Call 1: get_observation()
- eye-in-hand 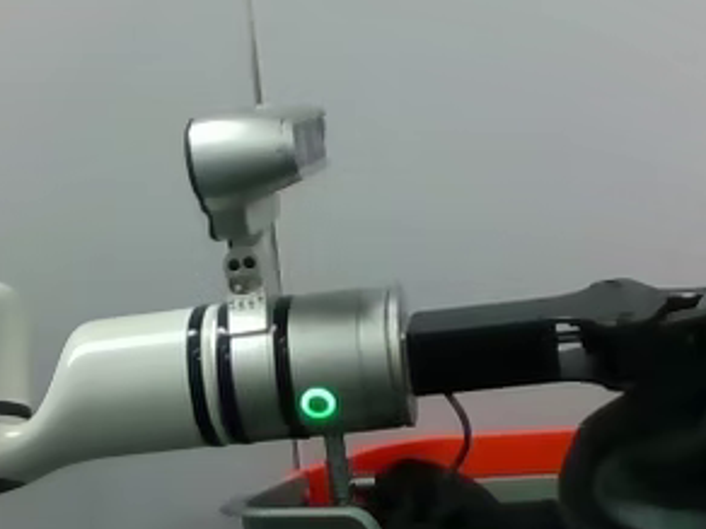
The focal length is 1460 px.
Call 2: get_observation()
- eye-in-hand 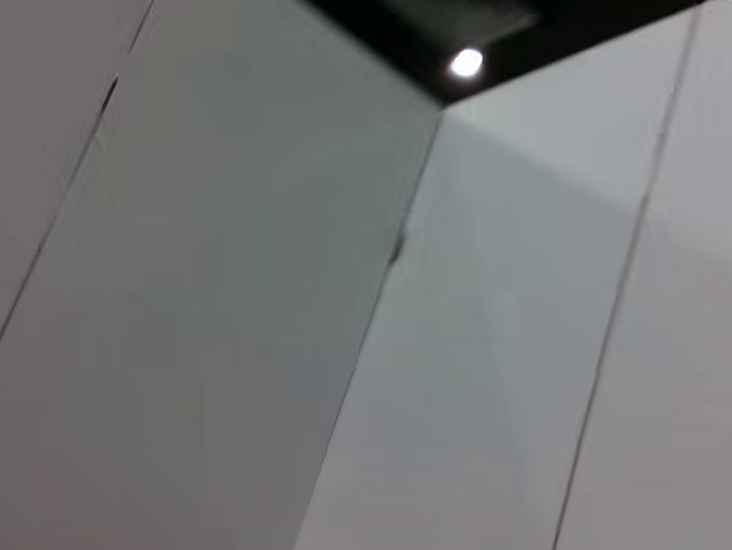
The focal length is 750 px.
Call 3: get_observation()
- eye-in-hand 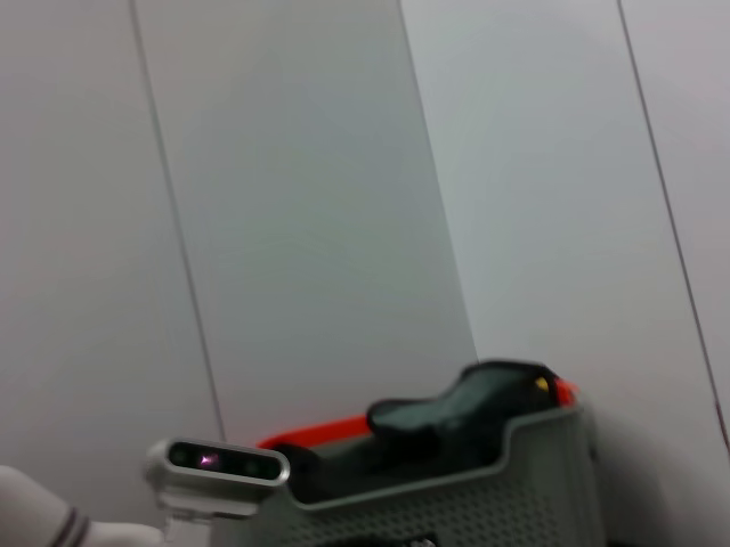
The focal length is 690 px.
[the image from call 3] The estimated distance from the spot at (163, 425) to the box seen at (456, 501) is 0.384 metres.
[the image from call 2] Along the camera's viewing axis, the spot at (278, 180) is 0.910 metres out.
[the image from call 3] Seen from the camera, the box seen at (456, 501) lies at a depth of 0.610 metres.
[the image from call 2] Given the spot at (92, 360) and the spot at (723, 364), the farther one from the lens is the spot at (92, 360).
